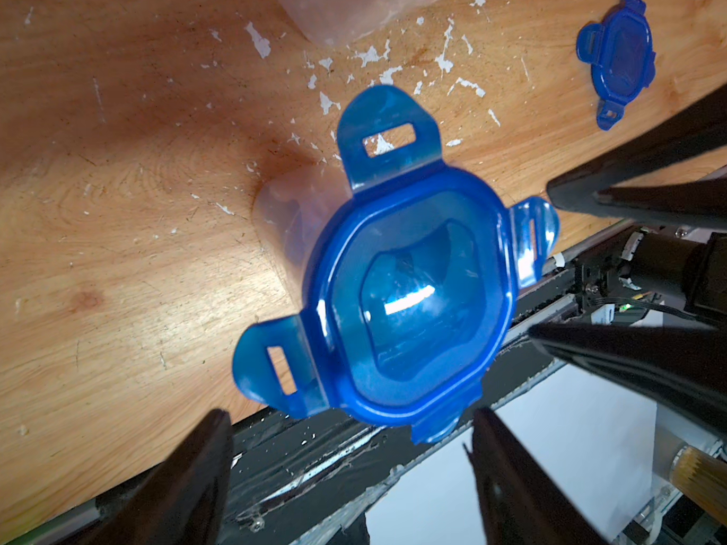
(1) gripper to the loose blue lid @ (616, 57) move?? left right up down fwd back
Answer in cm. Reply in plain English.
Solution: To get to the loose blue lid @ (616, 57): 26.2 centimeters to the right, 6.6 centimeters up and 32.2 centimeters forward.
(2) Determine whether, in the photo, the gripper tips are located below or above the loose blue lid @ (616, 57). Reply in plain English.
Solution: In the photo, the gripper tips are below the loose blue lid @ (616, 57).
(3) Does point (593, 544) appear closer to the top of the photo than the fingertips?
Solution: No.
